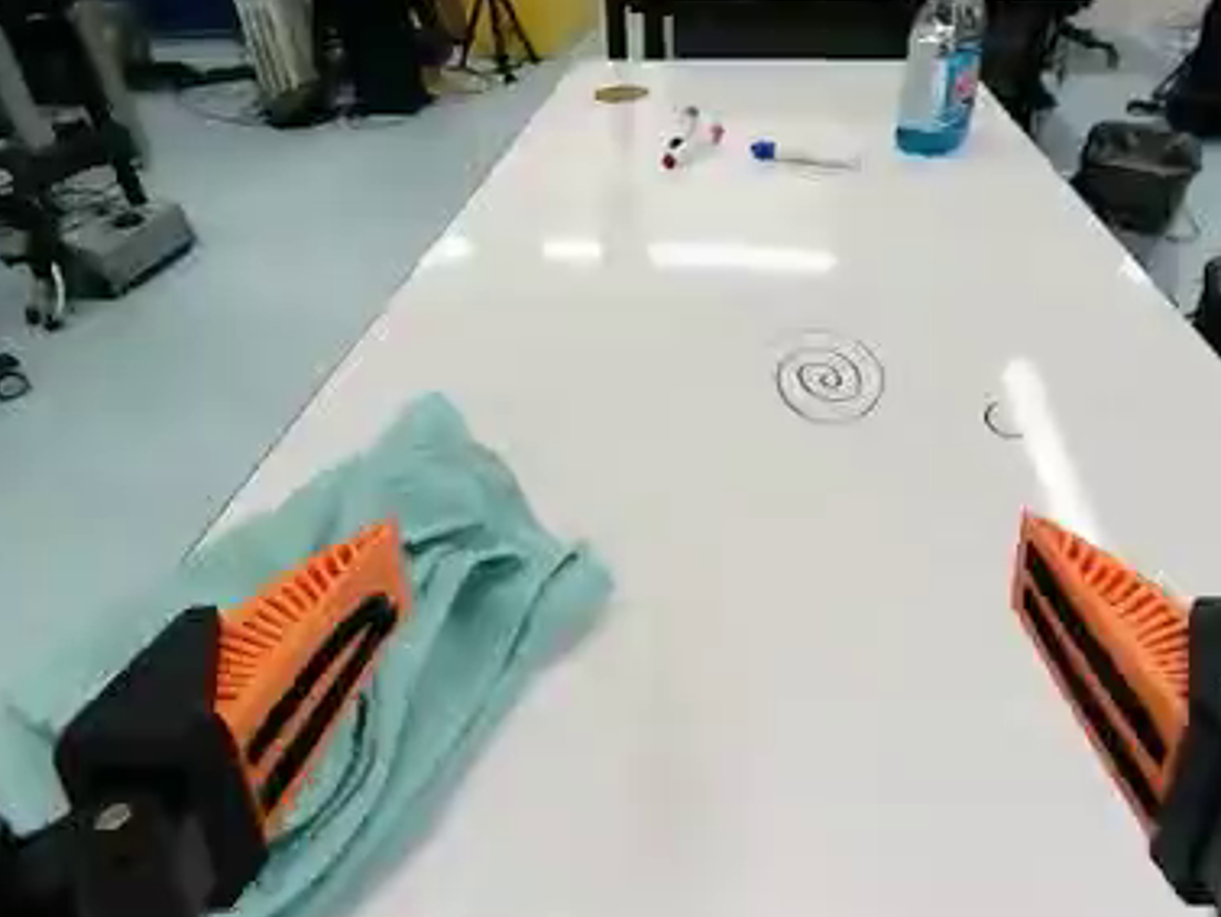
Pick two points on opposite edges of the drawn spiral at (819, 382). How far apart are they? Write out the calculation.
Actual size: about 6.7 cm
Opposite edges: (778, 382), (882, 382)
Size in the image = 882 - 778 = 104 px
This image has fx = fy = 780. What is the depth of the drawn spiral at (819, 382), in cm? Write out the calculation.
Distance from the camera = focal length * actual size / size in the image = 780 * 6.7 / 104 = 50.2 cm
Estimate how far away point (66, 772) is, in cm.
10.5
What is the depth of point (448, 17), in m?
4.051
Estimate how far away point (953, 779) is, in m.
0.282
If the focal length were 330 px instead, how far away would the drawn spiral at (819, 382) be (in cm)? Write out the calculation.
Distance from the camera = focal length * actual size / size in the image = 330 * 6.7 / 104 = 21.3 cm
